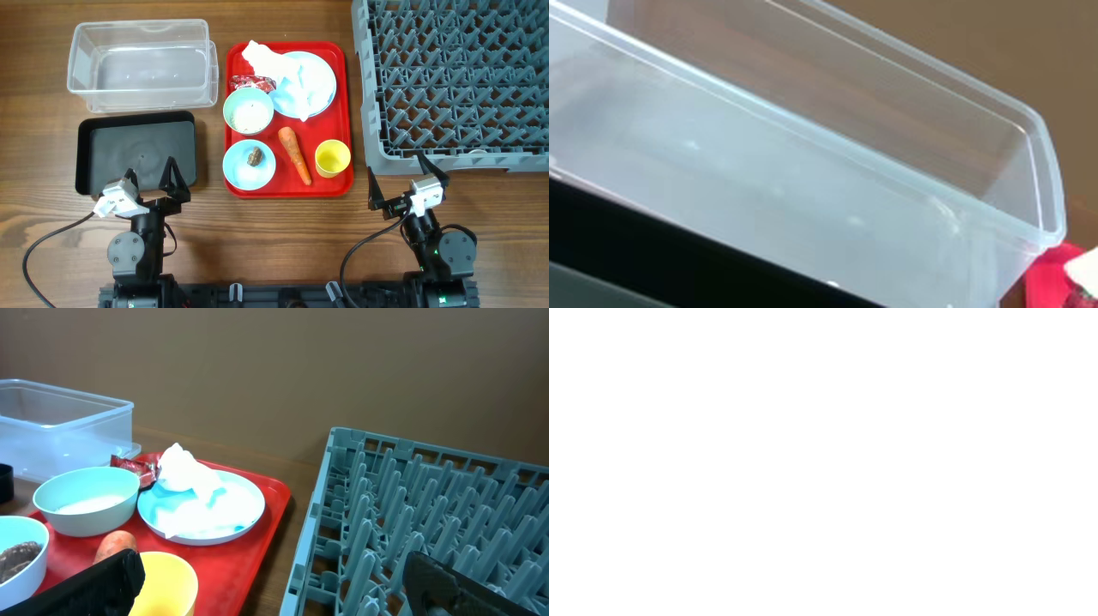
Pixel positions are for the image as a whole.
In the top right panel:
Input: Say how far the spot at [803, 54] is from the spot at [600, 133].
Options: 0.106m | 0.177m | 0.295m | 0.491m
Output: 0.177m
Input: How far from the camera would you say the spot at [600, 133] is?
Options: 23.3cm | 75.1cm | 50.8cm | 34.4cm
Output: 34.4cm
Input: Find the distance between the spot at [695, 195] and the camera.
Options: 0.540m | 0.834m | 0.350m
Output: 0.350m
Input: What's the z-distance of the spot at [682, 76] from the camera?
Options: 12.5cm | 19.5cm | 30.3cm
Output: 30.3cm
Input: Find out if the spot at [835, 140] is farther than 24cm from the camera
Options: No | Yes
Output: Yes
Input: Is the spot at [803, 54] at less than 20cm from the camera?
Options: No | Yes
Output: No
